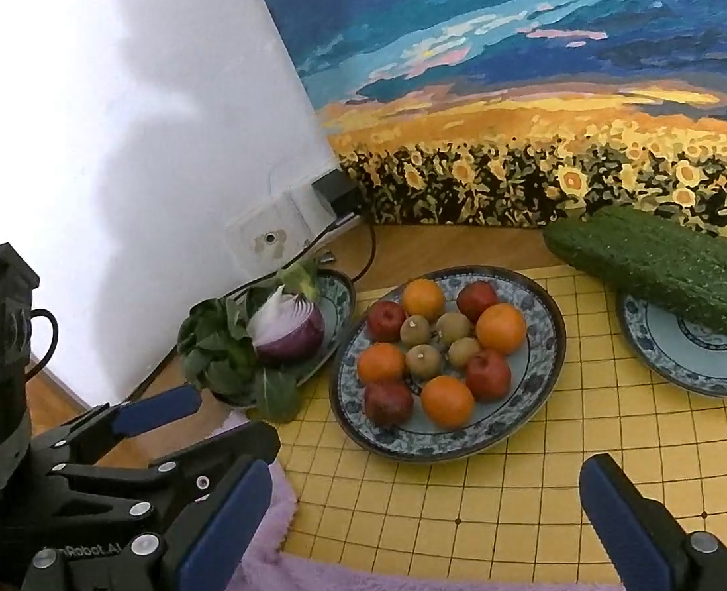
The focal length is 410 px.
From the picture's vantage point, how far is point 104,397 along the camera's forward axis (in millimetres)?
501

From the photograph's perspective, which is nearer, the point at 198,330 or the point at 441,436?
the point at 441,436

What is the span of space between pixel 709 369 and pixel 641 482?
0.299 feet

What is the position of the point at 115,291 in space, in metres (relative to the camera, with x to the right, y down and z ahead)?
(-0.321, -0.015, 0.453)

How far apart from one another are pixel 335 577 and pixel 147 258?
42.1 centimetres

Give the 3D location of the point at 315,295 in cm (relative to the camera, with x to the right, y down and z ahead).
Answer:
(-4.9, 0.0, 41.3)

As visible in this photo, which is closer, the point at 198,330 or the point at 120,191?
the point at 198,330

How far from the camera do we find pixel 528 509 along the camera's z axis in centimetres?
18.8

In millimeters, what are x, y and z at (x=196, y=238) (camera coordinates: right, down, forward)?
(-211, -75, 479)

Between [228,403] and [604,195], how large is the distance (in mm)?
385

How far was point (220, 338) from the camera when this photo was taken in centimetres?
32.9

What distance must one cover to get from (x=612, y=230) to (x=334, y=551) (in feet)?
0.95

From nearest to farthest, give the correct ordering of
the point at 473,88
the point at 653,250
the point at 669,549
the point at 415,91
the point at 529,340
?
the point at 669,549, the point at 653,250, the point at 529,340, the point at 473,88, the point at 415,91

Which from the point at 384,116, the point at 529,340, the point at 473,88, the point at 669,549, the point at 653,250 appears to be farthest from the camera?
the point at 384,116

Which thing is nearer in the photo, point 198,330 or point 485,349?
point 485,349

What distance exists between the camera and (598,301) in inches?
10.78

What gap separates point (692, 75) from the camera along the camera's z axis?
186 millimetres

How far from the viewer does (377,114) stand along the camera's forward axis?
403 mm

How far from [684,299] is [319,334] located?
275 mm

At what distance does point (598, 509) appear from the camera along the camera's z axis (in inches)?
3.11

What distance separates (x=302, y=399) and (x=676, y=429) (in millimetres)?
287

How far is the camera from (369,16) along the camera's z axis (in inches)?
12.59

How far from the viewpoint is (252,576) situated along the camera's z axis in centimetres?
19.8
